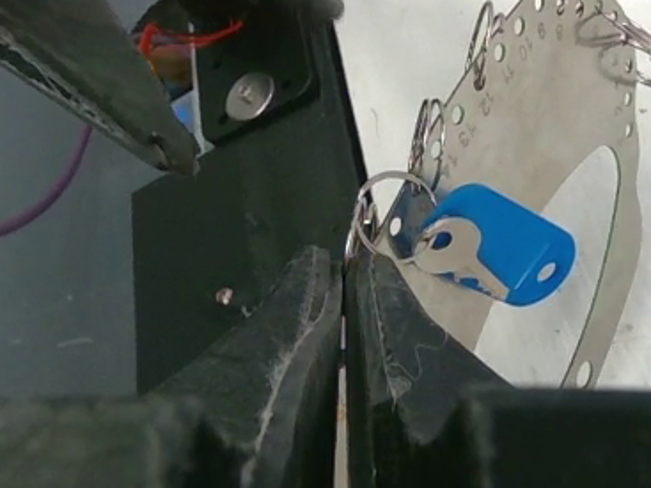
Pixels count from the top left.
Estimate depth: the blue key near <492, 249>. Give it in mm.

about 162 mm

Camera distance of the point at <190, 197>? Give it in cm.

about 40.3 cm

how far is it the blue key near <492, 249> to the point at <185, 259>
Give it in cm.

about 24.9 cm

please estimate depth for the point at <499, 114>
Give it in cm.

about 17.2 cm

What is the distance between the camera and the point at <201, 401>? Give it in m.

about 0.078 m

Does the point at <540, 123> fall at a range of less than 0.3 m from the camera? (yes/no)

yes

